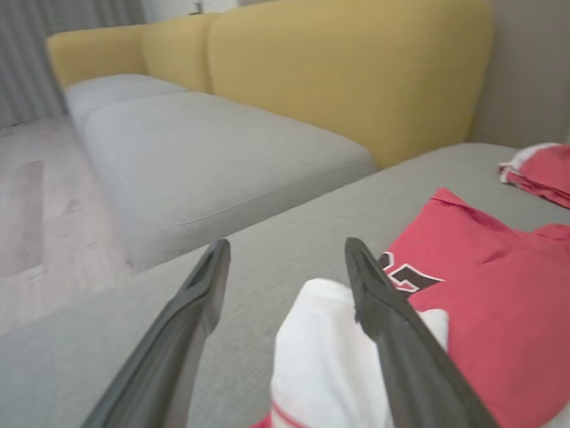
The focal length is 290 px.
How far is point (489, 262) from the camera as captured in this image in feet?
0.81

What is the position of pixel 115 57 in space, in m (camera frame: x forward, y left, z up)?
(2.192, 1.274, 1.174)

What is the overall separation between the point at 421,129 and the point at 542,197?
0.35 meters

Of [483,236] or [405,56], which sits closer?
[483,236]

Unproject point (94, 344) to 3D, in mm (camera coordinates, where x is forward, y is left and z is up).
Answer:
(245, 166, -114)

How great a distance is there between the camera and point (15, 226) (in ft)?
3.72

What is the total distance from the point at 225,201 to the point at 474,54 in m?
0.68

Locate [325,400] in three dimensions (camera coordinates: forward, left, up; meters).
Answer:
(0.151, -0.022, -0.101)

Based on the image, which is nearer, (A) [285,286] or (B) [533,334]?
(B) [533,334]

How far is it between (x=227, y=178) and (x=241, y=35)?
32.81 inches

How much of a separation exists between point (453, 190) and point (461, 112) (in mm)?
454

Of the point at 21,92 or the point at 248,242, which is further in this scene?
the point at 21,92

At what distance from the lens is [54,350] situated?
24.4 cm

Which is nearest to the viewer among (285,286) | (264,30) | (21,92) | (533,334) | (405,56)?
(533,334)

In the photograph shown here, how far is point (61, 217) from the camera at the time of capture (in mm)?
1177

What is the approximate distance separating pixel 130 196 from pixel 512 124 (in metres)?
0.96

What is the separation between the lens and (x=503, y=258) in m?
0.25

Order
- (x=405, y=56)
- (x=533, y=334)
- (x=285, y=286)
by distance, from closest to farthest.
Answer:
(x=533, y=334)
(x=285, y=286)
(x=405, y=56)

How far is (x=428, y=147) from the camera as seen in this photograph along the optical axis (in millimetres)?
736

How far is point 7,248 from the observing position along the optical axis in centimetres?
101.5

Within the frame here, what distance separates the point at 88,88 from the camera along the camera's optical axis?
5.687 feet

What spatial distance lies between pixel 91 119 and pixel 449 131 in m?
1.25

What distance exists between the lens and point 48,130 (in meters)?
2.35
